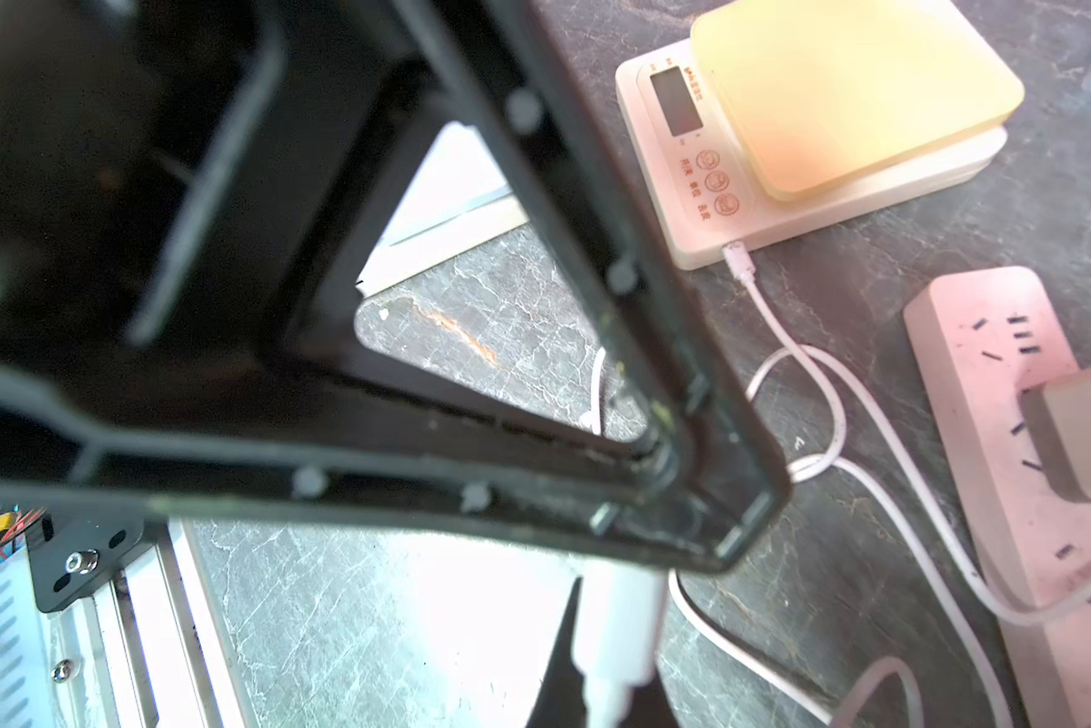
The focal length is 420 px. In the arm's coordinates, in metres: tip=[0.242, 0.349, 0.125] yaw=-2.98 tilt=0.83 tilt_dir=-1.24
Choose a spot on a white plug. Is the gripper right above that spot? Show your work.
White plug: at (620, 621)
Going straight down, the gripper lands at: (633, 568)
Gap right in the image ~ 0.010 m (measured parallel to the ground, though from here the point appears left of the landing spot)
Gap up in the image ~ 0.002 m
Image right, in the arm's axes = (cos(yaw), sin(yaw)) = (cos(-2.98), sin(-2.98)) = (-0.987, -0.161)
Image up, in the arm's axes = (-sin(yaw), cos(yaw)) = (0.161, -0.987)
Move = gap right * image right + gap up * image up = 0.010 * (-0.987, -0.161) + 0.002 * (0.161, -0.987) = (-0.010, -0.004) m
New position = tip + move = (0.242, 0.349) + (-0.010, -0.004) = (0.232, 0.345) m
Distance to move = sqrt((-0.010)**2 + (-0.004)**2) = 0.011 m
Lined up (within 0.02 m)? 0.011 < 0.02, so yes
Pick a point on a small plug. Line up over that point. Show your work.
Small plug: at (735, 253)
Going straight down, the gripper lands at: (633, 568)
Gap right in the image ~ 0.057 m
Gap up in the image ~ 0.140 m
Image right, in the arm's axes = (cos(yaw), sin(yaw)) = (cos(-2.98), sin(-2.98)) = (-0.987, -0.161)
Image up, in the arm's axes = (-sin(yaw), cos(yaw)) = (0.161, -0.987)
Move = gap right * image right + gap up * image up = 0.057 * (-0.987, -0.161) + 0.140 * (0.161, -0.987) = (-0.034, -0.147) m
New position = tip + move = (0.242, 0.349) + (-0.034, -0.147) = (0.208, 0.202) m
Distance to move = sqrt((-0.034)**2 + (-0.147)**2) = 0.151 m
Lined up before the move (within 0.02 m)? 0.151 >= 0.02, so no
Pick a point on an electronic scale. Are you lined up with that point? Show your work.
Electronic scale: at (814, 128)
Going straight down, the gripper lands at: (633, 568)
Gap right in the image ~ 0.099 m
Gap up in the image ~ 0.194 m
Image right, in the arm's axes = (cos(yaw), sin(yaw)) = (cos(-2.98), sin(-2.98)) = (-0.987, -0.161)
Image up, in the arm's axes = (-sin(yaw), cos(yaw)) = (0.161, -0.987)
Move = gap right * image right + gap up * image up = 0.099 * (-0.987, -0.161) + 0.194 * (0.161, -0.987) = (-0.066, -0.207) m
New position = tip + move = (0.242, 0.349) + (-0.066, -0.207) = (0.176, 0.142) m
Distance to move = sqrt((-0.066)**2 + (-0.207)**2) = 0.217 m
Lined up (within 0.02 m)? 0.217 >= 0.02, so no
